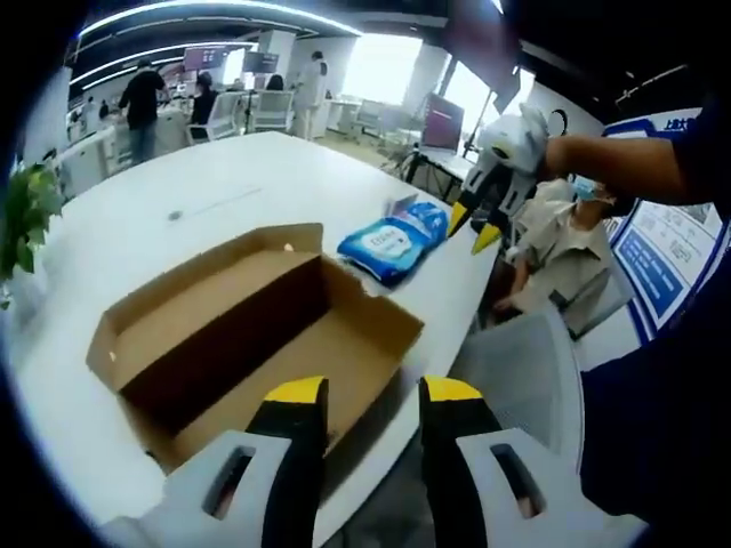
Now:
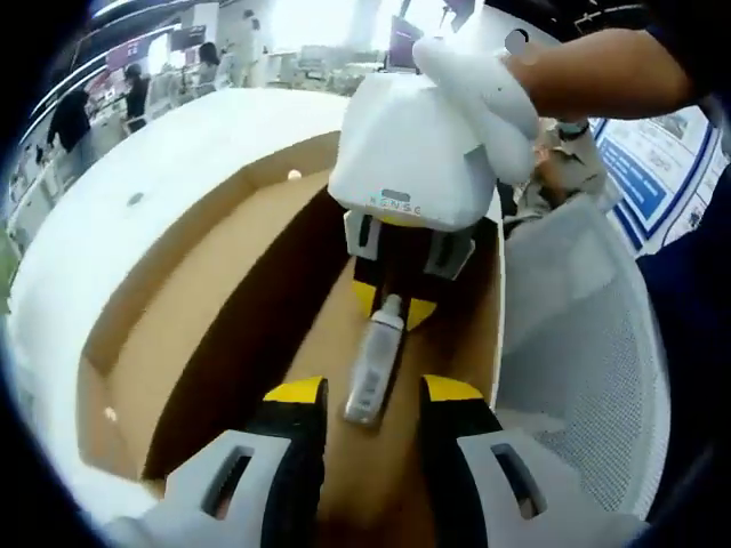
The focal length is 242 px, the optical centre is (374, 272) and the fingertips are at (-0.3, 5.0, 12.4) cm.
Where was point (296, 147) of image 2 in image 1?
[296, 227]
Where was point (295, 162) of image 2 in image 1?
[292, 238]
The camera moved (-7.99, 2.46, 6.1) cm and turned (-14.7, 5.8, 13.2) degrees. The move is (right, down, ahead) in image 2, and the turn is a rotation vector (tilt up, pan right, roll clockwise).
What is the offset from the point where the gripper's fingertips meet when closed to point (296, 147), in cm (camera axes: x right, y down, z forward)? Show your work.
In image 1: (296, 227)
Lens distortion: too large to triangulate
Depth by eye: about 22.7 cm
Right of the camera: about -8.5 cm
Down from the camera: about -13.5 cm
From the fingertips = (right, down, depth) - fingertips = (-8.5, -13.5, 22.7) - (-0.3, 5.0, 12.4) = (-8.2, -18.5, 10.3) cm
If I closed now, would that point be between the fingertips? no
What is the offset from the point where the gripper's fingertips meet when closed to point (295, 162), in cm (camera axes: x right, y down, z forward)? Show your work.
In image 1: (292, 238)
Lens distortion: too large to triangulate
Depth by eye: about 23.9 cm
Right of the camera: about -8.8 cm
Down from the camera: about -12.2 cm
From the fingertips = (right, down, depth) - fingertips = (-8.8, -12.2, 23.9) - (-0.3, 5.0, 12.4) = (-8.5, -17.2, 11.5) cm
If I closed now, would that point be between the fingertips? no
